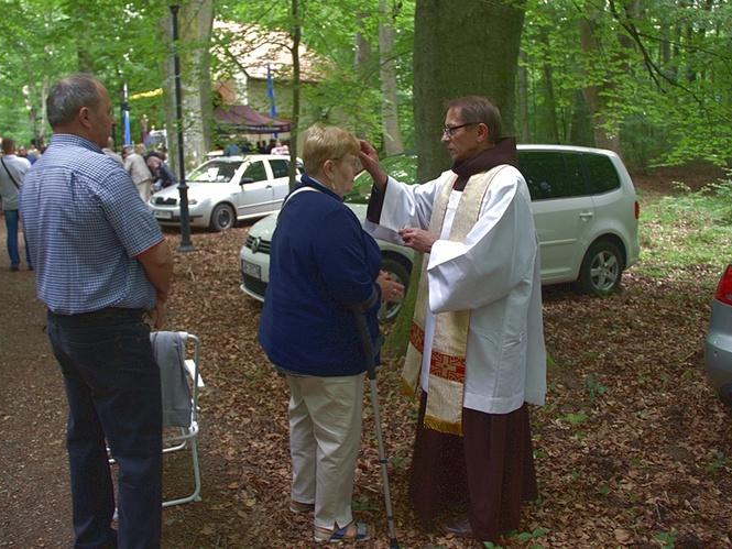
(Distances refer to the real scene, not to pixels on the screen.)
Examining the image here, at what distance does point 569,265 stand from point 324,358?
19.1 feet

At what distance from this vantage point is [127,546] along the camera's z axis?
3.06m

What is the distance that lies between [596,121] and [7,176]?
1374cm

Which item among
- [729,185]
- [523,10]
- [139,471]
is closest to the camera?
[139,471]

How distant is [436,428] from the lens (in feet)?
11.5

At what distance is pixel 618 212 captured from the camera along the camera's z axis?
875 cm

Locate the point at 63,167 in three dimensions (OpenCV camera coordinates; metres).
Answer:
(-1.19, -0.42, 2.80)

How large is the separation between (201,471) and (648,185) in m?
21.5

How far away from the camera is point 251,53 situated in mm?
9431

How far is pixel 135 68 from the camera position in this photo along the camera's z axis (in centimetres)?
2296

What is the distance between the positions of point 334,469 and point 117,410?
107 centimetres

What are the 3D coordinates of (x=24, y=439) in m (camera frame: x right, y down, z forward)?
(-2.36, 1.14, 4.90)

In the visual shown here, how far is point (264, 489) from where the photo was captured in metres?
4.16

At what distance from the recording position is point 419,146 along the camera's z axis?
5.64 m

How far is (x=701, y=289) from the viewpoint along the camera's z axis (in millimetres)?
9295

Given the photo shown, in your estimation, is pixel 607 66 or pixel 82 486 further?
pixel 607 66

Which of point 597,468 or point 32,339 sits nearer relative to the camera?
point 597,468

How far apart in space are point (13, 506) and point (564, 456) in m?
3.23

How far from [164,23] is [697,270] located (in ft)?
39.5

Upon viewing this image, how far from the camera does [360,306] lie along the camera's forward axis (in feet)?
10.7

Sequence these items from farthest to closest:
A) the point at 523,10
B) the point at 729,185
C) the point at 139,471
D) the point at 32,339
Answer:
the point at 729,185, the point at 32,339, the point at 523,10, the point at 139,471

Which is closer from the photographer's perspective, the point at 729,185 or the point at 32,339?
the point at 32,339

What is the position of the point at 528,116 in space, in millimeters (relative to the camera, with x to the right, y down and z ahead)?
(6377, -6209, 28186)
